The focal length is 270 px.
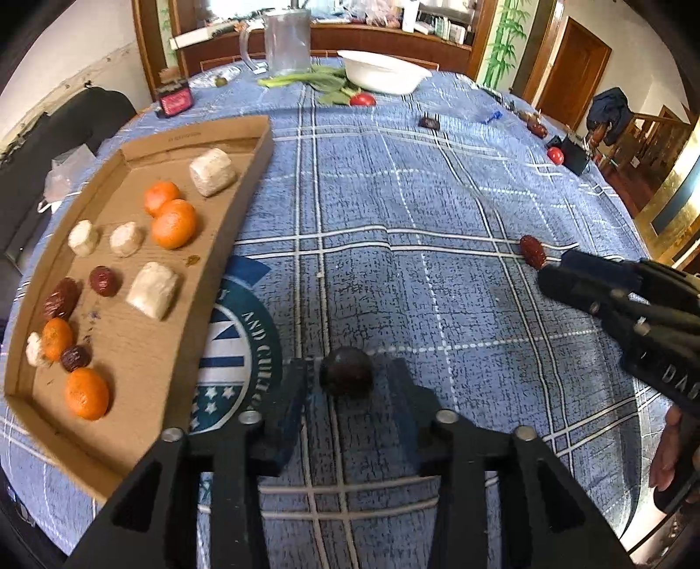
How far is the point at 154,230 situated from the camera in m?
0.147

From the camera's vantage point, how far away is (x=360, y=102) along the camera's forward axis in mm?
269

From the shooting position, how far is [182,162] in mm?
222

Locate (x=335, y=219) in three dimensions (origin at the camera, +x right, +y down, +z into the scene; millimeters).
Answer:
(-10, -54, 190)

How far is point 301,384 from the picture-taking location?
0.318 feet

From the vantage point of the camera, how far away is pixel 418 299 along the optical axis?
0.532ft

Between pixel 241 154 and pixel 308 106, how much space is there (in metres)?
0.106

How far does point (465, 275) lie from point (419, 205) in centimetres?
7.1

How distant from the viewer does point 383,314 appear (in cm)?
15.5

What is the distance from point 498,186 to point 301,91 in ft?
1.020

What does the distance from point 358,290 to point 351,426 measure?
3.09 inches

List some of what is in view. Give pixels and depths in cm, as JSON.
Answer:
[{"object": "dark round fruit", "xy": [346, 372], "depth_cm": 12.2}, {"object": "desk", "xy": [438, 197], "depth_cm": 21.2}, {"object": "cardboard tray", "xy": [258, 145], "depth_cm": 17.9}]

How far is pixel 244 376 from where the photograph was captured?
13.2cm

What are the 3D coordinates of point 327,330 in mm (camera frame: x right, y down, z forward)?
(-12, 20, 149)

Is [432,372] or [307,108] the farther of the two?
[307,108]

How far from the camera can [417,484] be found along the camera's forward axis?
107mm

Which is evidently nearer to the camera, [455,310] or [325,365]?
[325,365]
